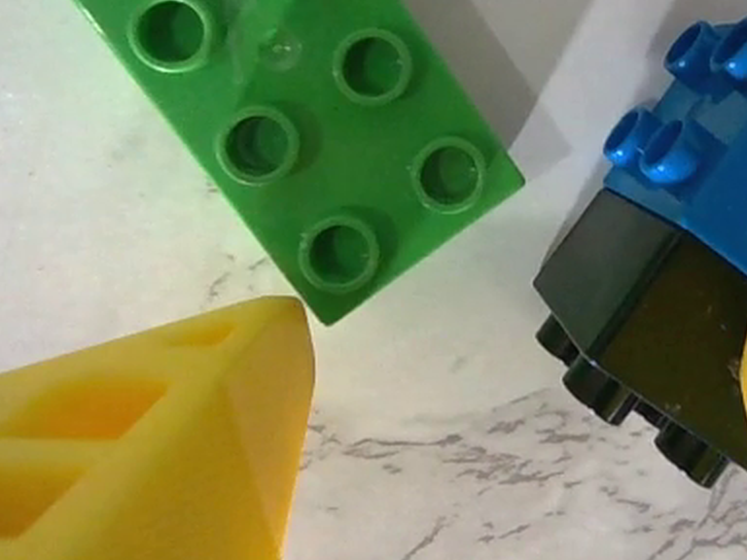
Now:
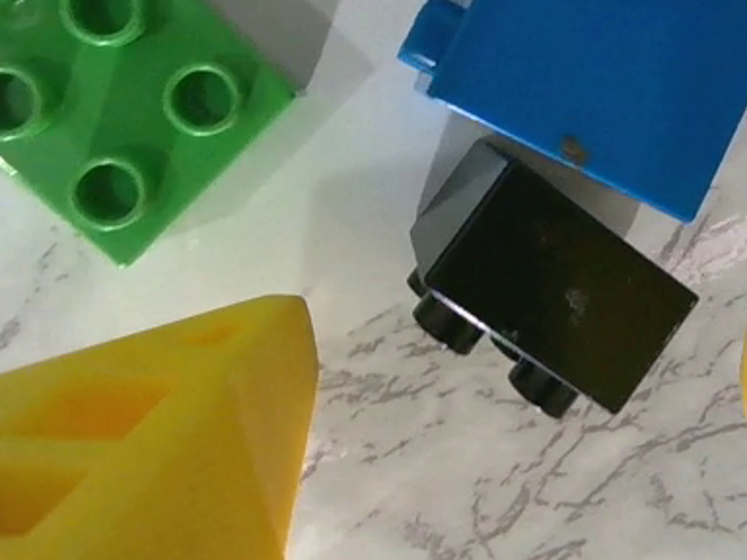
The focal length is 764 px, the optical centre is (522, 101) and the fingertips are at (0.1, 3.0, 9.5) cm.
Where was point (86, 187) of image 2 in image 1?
[316, 244]
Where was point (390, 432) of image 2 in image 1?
[511, 515]
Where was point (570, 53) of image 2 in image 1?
out of view
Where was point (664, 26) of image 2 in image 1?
out of view
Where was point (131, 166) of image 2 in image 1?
[367, 231]
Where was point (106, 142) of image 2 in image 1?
[345, 202]
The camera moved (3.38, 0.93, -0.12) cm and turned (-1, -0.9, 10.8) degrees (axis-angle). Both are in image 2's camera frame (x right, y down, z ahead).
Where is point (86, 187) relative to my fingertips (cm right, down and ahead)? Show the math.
In image 1: (316, 244)
Lens distortion: small
With the camera's turn undone = (316, 244) rotated by (1, 0.9, -10.8) degrees = (358, 264)
Disparity in x = 358 − 86 = 272 px
Pixels from centre = 358 − 522 = -164 px
Depth = (focal length × move right − pixels from centre × move ahead) ÷ disparity = (764 × 3.38 − (-164) × (-0.12)) ÷ 272 = (2582.32 − 19.68) ÷ 272 = 2562.64 ÷ 272 = 9.4 cm
Right of the camera = (x − centre x) × depth ÷ focal length = (86 − 522) × 9.4 ÷ 764 = -5.4 cm
Down from the camera = (y − centre y) × depth ÷ focal length = (187 − 101) × 9.4 ÷ 764 = 1.1 cm
Offset = (right, down, depth) − fingertips = (-5.4, 1.1, 9.4) − (0.1, 3.0, 9.5) = (-5.5, -1.9, -0.1) cm
Would the fingertips close on that exact spot? no
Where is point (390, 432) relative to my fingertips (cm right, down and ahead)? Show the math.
In image 1: (511, 515)
Lens distortion: small
With the camera's turn undone = (511, 515) rotated by (1, 0.9, -10.8) degrees = (599, 492)
Disparity in x = 599 − 390 = 209 px
Pixels from centre = 599 − 522 = 77 px
Depth = (focal length × move right − pixels from centre × move ahead) ÷ disparity = (764 × 3.38 − 77 × (-0.12)) ÷ 209 = (2582.32 − (-9.24)) ÷ 209 = 2591.56 ÷ 209 = 12.4 cm
Right of the camera = (x − centre x) × depth ÷ focal length = (390 − 522) × 12.4 ÷ 764 = -2.1 cm
Down from the camera = (y − centre y) × depth ÷ focal length = (432 − 101) × 12.4 ÷ 764 = 5.4 cm
Offset = (right, down, depth) − fingertips = (-2.1, 5.4, 12.4) − (0.1, 3.0, 9.5) = (-2.2, 2.4, 2.9) cm
Would the fingertips close on that exact spot? no
